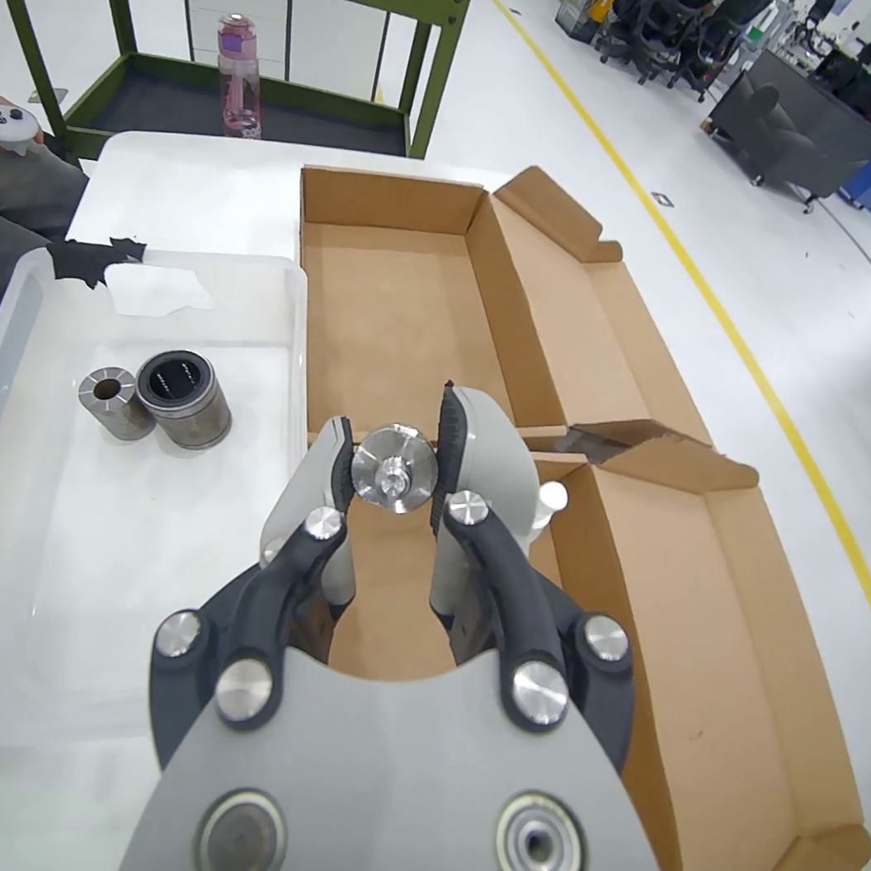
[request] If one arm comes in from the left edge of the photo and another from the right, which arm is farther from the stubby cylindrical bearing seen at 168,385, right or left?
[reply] right
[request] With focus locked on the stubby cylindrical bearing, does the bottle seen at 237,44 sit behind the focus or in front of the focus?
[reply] behind the focus
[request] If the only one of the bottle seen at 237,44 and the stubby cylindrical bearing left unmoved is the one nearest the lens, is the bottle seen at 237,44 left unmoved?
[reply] no
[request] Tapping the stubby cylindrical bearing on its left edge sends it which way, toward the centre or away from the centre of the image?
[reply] toward the centre
